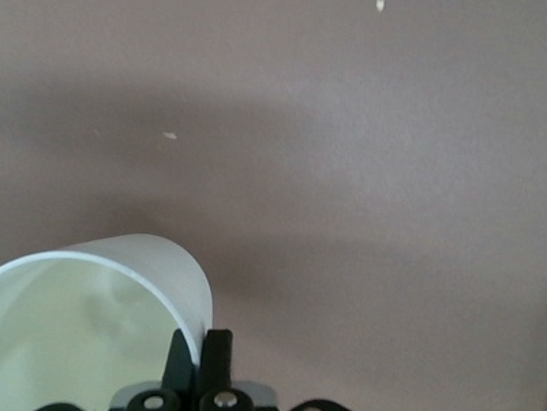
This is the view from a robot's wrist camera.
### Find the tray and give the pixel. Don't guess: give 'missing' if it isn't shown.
missing

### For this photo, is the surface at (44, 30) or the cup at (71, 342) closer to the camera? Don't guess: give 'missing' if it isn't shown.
the cup at (71, 342)

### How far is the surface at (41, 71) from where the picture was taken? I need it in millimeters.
266 millimeters

